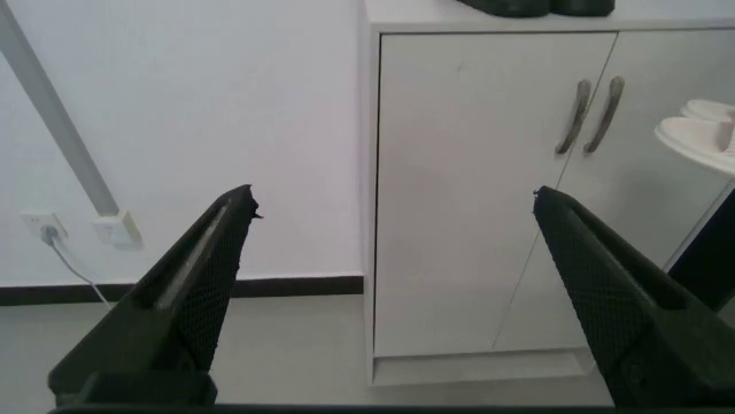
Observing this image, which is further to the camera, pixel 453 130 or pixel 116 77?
pixel 116 77

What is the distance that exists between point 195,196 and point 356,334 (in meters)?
0.430

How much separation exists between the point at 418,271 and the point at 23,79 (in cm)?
62.2

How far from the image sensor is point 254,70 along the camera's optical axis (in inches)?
22.24

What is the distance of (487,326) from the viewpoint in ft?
1.998

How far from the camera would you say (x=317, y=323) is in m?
0.830

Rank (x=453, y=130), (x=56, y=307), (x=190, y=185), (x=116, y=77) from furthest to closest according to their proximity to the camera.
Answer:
(x=56, y=307)
(x=190, y=185)
(x=116, y=77)
(x=453, y=130)

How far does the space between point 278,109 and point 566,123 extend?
1.361 feet

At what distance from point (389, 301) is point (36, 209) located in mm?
679

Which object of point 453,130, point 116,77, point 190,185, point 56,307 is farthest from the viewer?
point 56,307

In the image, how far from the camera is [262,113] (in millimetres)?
606

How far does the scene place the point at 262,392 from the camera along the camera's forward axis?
0.723m

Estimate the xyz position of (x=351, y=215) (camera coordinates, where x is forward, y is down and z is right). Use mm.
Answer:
(739, 8, -21)

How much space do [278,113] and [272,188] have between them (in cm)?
14.7

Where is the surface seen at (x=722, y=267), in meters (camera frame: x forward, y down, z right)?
(0.548, 0.082, 0.532)

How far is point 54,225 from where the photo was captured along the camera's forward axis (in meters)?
0.726

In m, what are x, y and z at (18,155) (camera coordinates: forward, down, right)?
(0.635, -0.094, -0.576)

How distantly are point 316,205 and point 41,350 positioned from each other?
25.72 inches

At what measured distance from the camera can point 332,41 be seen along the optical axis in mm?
544

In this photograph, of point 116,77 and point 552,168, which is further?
point 116,77

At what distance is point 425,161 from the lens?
15.36 inches

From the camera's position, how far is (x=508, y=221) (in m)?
0.456

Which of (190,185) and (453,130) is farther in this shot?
(190,185)
